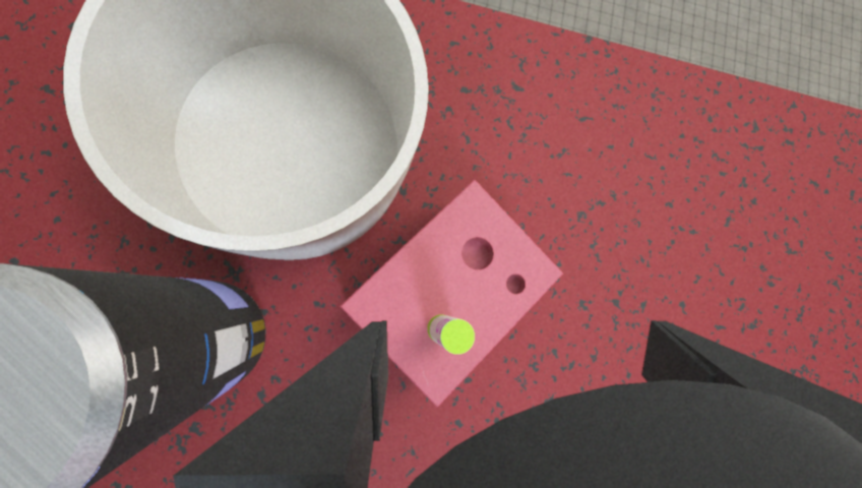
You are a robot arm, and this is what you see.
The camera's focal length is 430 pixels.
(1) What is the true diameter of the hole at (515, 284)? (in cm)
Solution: 0.9
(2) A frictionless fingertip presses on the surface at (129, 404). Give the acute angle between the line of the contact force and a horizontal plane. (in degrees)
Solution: 1
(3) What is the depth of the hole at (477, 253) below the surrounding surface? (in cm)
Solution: 0.9
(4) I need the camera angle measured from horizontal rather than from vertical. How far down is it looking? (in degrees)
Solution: 79
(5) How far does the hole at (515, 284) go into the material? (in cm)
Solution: 0.7
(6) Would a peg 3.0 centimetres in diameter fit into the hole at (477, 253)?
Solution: no
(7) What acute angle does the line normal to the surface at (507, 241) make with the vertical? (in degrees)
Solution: 0
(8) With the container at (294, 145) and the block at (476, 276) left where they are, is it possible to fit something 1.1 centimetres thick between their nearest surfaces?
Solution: yes
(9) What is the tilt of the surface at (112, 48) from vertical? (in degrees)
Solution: 0
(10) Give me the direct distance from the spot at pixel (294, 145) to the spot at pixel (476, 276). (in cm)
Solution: 11.7
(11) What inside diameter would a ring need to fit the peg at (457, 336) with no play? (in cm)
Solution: 1.1
